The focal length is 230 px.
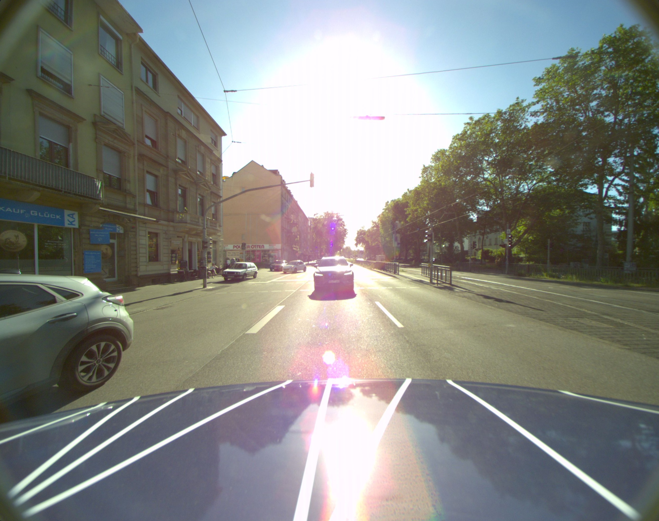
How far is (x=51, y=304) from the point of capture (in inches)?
108

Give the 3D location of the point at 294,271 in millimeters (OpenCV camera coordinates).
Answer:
(-4344, 986, 27971)

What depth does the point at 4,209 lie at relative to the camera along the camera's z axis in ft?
25.8

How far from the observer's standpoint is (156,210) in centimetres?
1457

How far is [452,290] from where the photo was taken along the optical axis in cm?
1100

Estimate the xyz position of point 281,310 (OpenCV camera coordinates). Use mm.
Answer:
(-1637, 1595, 7737)

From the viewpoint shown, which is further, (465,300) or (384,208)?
(384,208)

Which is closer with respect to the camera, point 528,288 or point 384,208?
point 528,288

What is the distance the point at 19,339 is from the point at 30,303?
1.36ft

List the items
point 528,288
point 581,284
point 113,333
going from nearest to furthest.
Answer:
point 113,333 < point 528,288 < point 581,284

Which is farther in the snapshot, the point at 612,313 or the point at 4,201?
the point at 4,201

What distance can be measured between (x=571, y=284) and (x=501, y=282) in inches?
135

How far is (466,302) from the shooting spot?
810 centimetres

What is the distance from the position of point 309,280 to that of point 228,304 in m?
8.95

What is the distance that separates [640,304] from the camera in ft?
24.7

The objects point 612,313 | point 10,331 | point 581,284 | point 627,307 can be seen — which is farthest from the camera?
point 581,284

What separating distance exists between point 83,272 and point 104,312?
10.7 metres

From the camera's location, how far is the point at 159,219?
14787 millimetres

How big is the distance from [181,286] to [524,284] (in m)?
20.7

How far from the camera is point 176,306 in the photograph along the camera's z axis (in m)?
9.36

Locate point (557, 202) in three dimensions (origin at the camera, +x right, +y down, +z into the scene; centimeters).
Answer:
(2121, -567, 2161)

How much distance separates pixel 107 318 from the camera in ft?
10.5

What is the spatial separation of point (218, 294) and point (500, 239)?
222 feet
